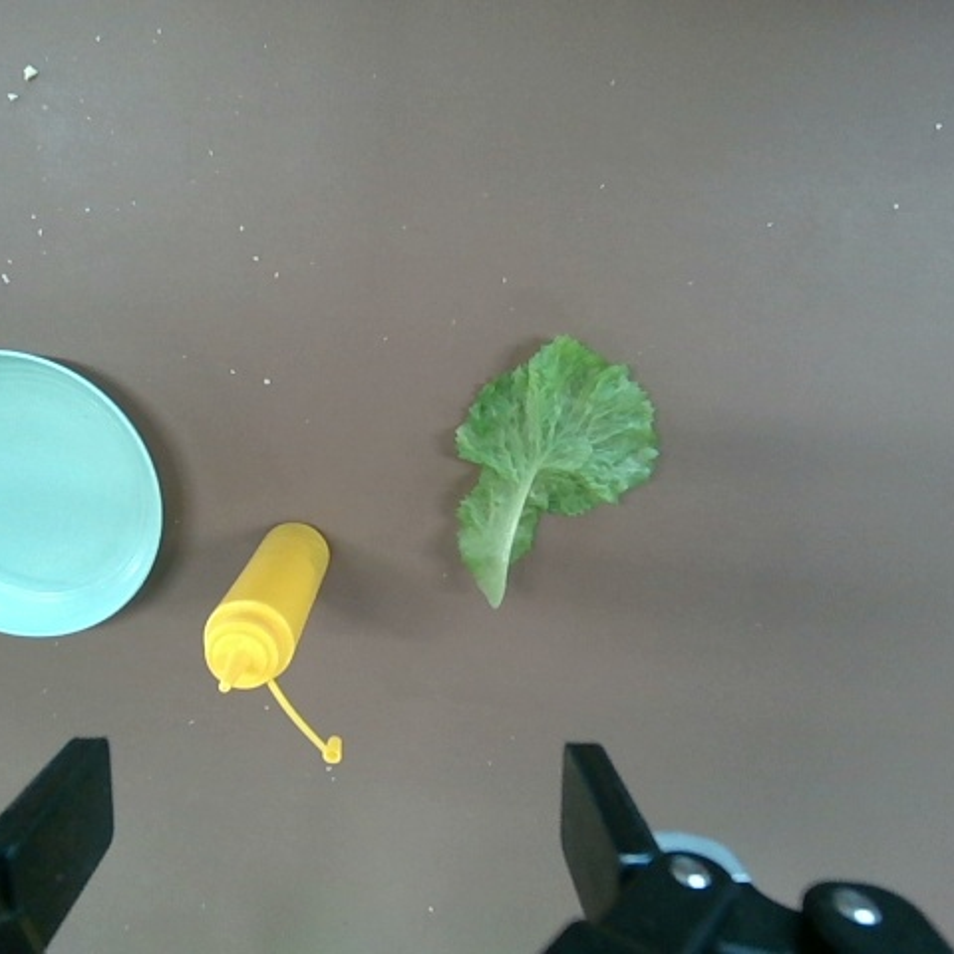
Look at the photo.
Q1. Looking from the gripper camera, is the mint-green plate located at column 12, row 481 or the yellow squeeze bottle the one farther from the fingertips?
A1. the mint-green plate

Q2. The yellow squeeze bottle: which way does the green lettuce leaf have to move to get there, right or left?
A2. left

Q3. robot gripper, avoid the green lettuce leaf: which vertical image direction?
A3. down

